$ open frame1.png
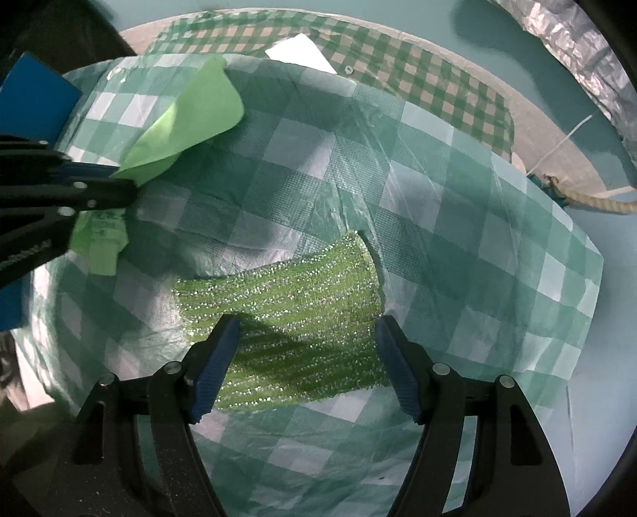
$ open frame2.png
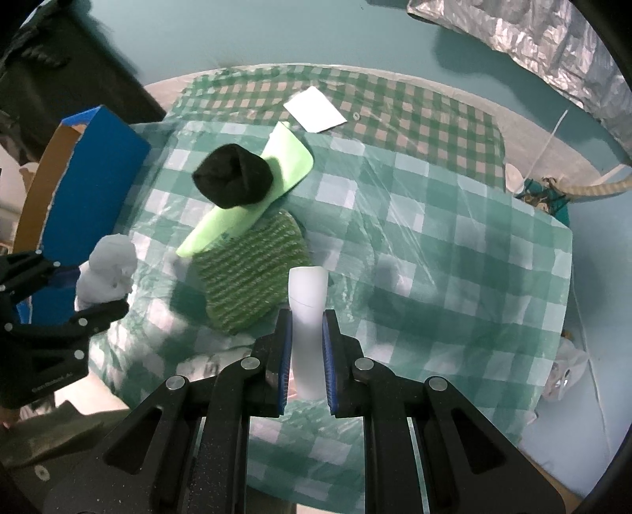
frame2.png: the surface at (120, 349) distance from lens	9 inches
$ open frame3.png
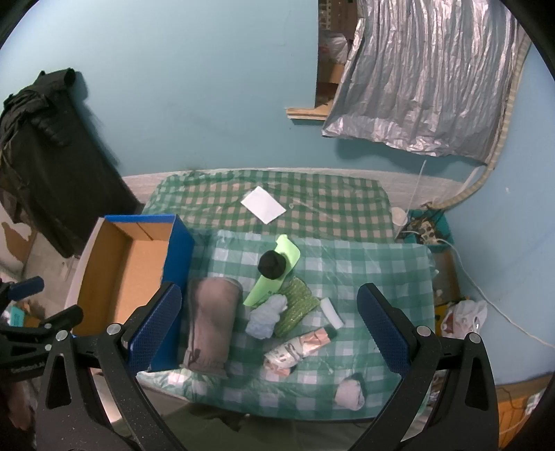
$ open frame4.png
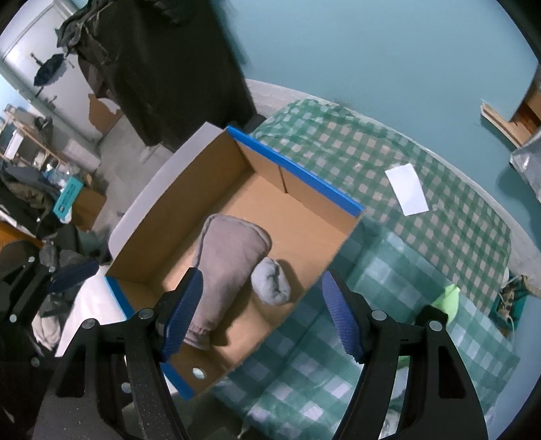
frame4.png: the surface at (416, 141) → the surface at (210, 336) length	34 inches
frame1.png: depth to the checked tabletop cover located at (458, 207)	5 inches
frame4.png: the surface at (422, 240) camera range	22 inches
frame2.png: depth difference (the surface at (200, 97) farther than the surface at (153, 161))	17 inches
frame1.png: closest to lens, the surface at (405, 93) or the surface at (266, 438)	the surface at (266, 438)
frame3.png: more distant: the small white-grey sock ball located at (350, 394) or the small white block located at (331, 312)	the small white block
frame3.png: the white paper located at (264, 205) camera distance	36 inches
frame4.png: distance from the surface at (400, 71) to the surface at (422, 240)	21 inches
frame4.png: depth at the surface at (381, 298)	10 inches
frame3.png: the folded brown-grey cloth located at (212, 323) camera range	14 inches
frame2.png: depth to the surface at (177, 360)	8 inches
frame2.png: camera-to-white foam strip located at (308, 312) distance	4 inches
